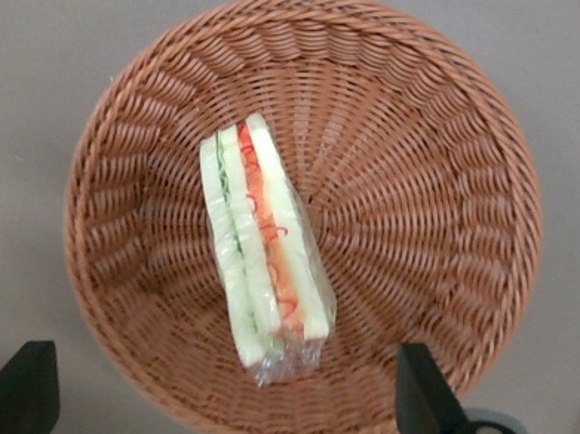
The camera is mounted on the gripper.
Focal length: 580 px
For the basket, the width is 29.1 centimetres.
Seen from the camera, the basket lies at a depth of 39.0 centimetres.
